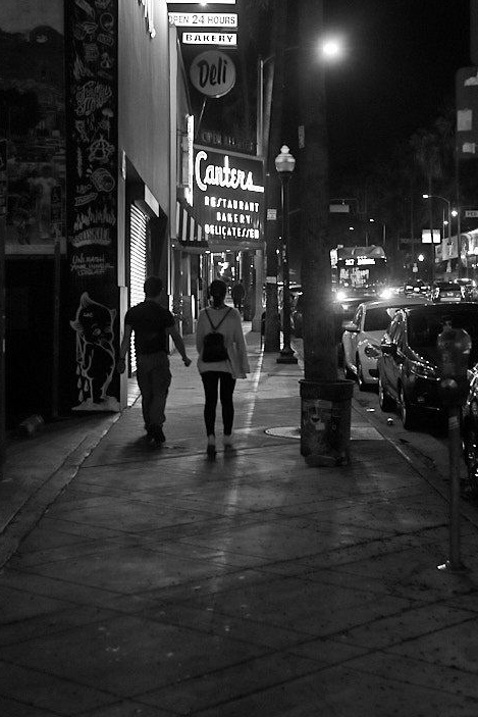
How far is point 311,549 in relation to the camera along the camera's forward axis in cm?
720

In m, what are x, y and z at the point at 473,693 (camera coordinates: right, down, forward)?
(1.02, 1.45, 4.68)

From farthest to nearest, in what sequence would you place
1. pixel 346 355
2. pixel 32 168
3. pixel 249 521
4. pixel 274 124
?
pixel 274 124, pixel 346 355, pixel 32 168, pixel 249 521

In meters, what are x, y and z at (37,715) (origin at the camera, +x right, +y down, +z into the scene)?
(-0.83, 1.47, 4.48)

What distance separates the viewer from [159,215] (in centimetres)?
2466

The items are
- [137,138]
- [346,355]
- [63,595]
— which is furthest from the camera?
[346,355]

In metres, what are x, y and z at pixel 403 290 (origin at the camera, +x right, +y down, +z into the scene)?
(8.66, -3.60, 56.07)

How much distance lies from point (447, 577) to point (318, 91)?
757 cm

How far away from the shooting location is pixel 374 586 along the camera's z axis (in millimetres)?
6306

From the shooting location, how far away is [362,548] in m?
7.25

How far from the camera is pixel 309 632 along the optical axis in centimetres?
549

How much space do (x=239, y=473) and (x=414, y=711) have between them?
5.67 metres

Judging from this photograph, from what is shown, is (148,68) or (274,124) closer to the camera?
(148,68)

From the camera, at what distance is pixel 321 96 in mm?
12635

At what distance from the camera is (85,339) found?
14.2 metres

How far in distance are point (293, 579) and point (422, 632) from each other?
115 cm

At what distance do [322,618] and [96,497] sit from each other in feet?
12.1

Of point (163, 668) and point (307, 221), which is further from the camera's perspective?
point (307, 221)

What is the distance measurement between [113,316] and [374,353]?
21.9 feet

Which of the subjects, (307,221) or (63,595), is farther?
(307,221)

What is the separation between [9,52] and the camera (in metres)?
14.2

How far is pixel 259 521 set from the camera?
8032 millimetres

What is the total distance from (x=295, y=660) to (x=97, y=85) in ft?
34.9
